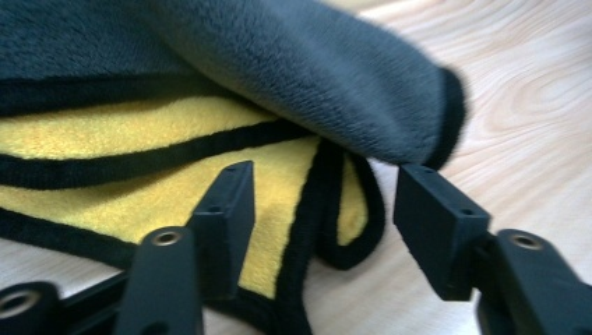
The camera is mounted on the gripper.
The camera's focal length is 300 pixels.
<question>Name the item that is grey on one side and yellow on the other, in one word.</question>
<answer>Cloth</answer>
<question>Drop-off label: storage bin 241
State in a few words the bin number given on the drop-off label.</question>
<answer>Bin 241</answer>
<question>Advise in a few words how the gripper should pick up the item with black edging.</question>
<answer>Pinch a raised fold</answer>
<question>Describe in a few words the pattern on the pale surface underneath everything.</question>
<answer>Light wood grain</answer>
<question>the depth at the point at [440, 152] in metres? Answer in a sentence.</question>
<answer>The camera depth at the point at [440, 152] is 0.103 m.</answer>
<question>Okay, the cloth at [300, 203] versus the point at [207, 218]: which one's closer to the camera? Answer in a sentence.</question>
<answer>Comparing how far the cloth at [300, 203] and the point at [207, 218] are from the camera, the nearer is the point at [207, 218].</answer>
